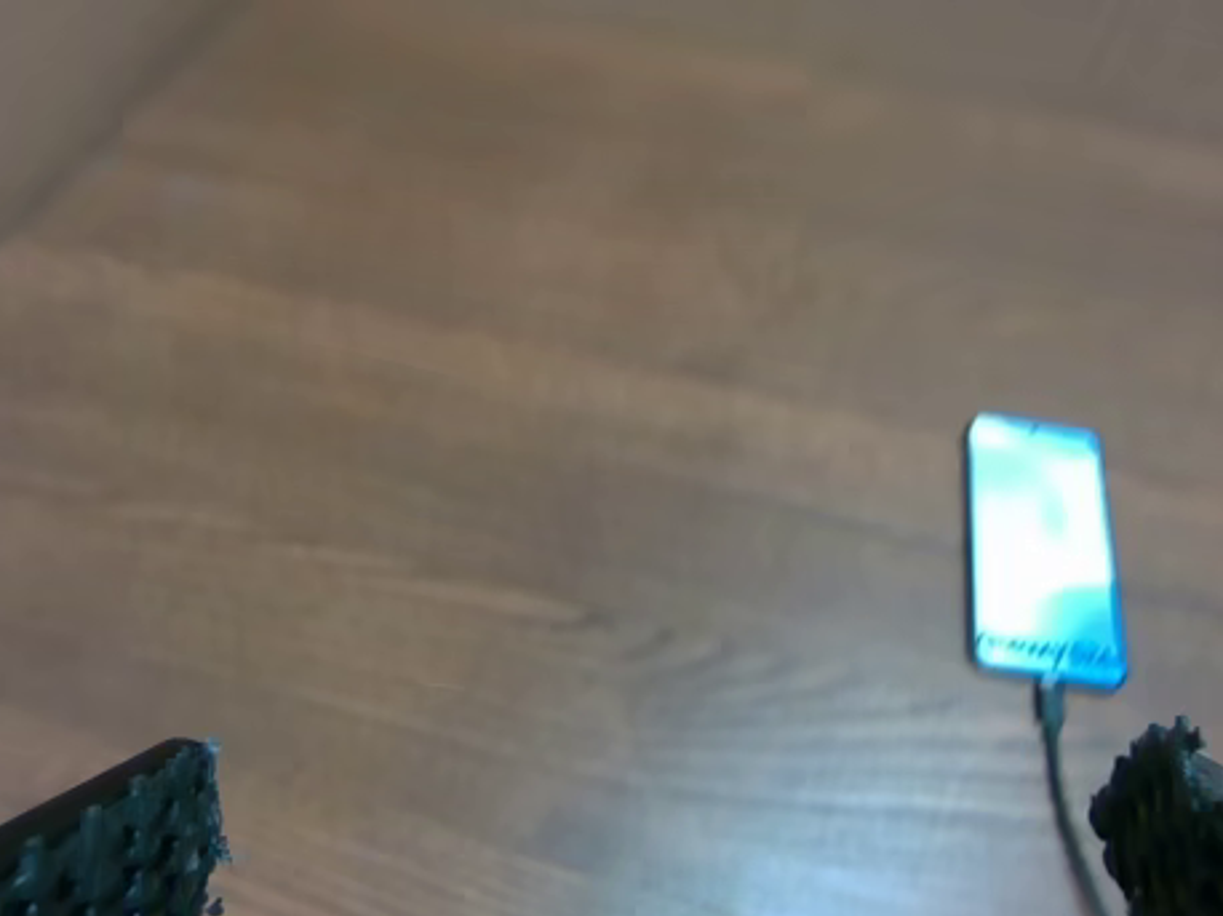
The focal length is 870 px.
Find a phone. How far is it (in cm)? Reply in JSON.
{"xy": [1042, 556], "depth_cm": 46.3}
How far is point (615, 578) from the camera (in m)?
0.46
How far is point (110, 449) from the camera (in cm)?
48.8
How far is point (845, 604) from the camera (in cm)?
45.1
